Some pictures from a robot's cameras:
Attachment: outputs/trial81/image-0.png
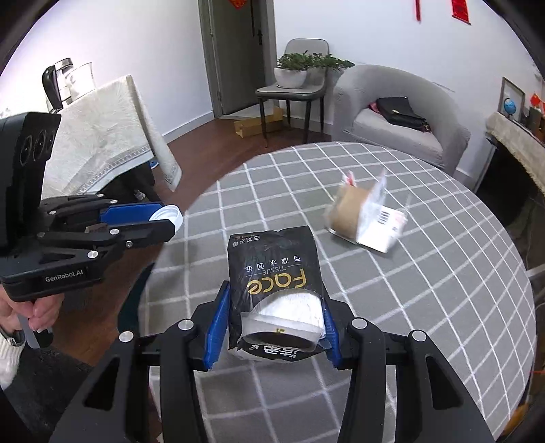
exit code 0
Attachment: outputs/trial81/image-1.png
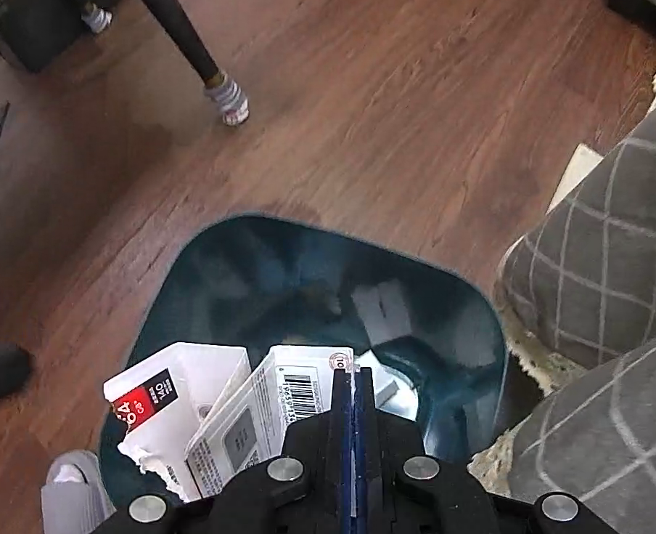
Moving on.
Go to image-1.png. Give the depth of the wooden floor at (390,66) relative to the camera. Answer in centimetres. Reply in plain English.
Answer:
Roughly 71.6 cm from the viewpoint.
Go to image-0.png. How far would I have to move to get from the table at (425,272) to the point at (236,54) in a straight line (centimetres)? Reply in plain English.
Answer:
approx 270.8 cm
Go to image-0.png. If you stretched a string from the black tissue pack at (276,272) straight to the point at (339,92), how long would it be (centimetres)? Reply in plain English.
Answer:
They're about 96.9 cm apart.
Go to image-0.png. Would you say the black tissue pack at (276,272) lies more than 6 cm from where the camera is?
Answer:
Yes
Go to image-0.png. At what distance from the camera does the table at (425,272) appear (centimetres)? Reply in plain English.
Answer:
15.4 cm from the camera.
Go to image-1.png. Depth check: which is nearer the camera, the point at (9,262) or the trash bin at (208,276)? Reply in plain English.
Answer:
The trash bin at (208,276) sits closer.
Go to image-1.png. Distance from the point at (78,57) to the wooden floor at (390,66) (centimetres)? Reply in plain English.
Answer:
It's about 69.8 cm.
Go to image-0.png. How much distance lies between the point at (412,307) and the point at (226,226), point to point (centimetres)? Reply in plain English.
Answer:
Just about 18.9 cm.
